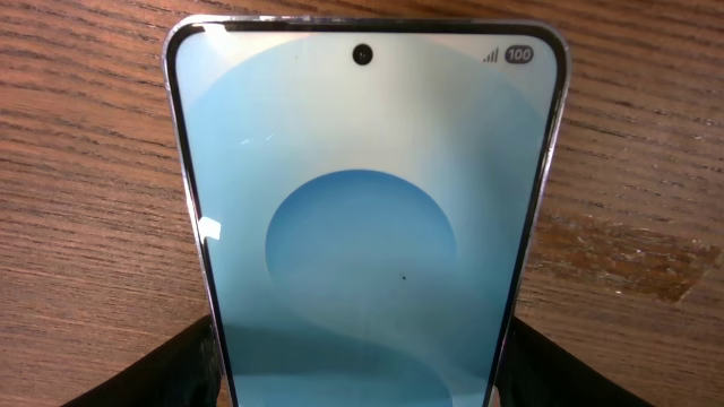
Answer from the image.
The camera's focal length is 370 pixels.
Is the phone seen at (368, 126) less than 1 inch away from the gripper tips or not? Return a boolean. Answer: False
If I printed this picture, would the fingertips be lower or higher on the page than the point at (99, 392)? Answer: Higher
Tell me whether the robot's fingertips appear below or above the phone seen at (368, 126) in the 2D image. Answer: Below
